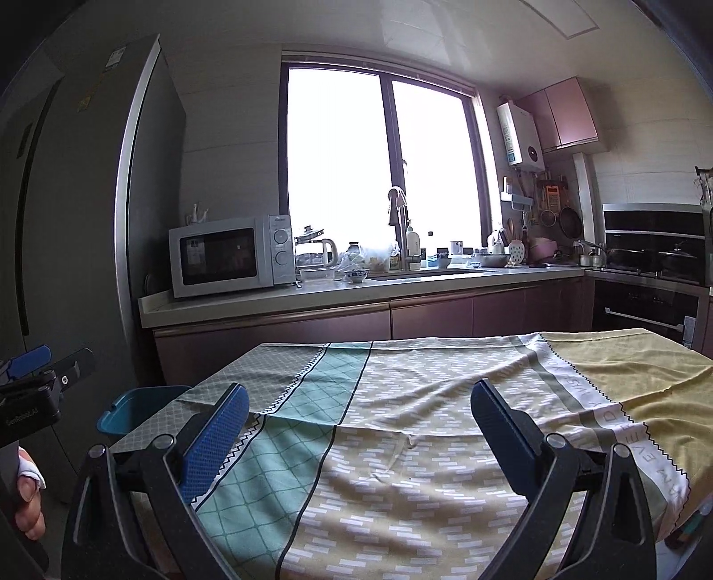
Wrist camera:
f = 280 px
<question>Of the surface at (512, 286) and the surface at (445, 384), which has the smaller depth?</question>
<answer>the surface at (445, 384)</answer>
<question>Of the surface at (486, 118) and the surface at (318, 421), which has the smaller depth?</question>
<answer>the surface at (318, 421)</answer>
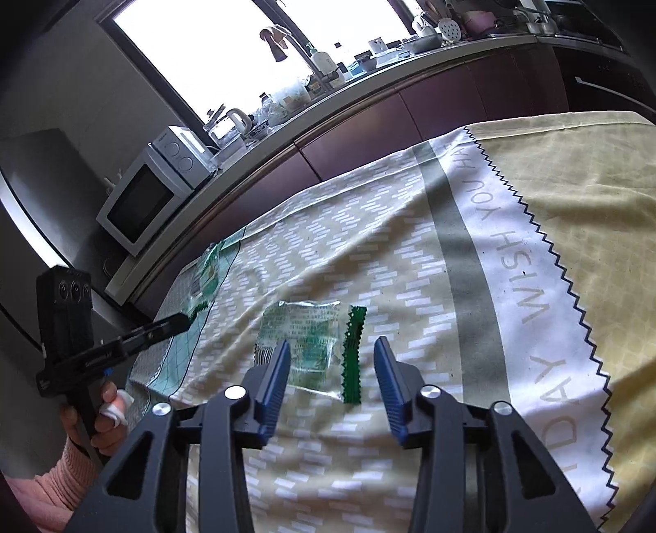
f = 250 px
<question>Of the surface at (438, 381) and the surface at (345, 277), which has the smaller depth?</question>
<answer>the surface at (438, 381)</answer>
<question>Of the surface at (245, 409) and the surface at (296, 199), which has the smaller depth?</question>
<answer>the surface at (245, 409)</answer>
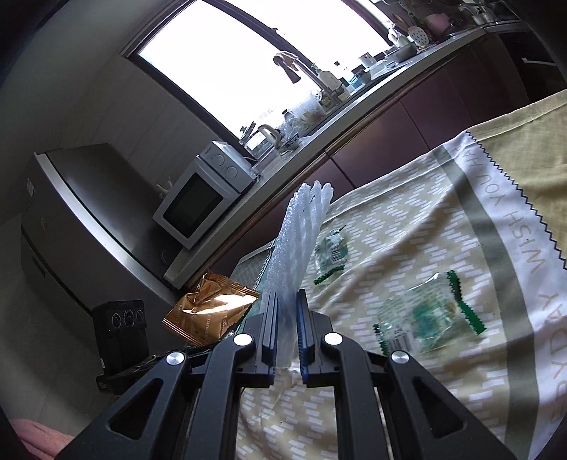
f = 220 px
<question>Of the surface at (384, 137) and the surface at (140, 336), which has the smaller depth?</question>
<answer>the surface at (140, 336)</answer>
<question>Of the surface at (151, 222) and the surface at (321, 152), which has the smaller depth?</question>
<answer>the surface at (321, 152)</answer>
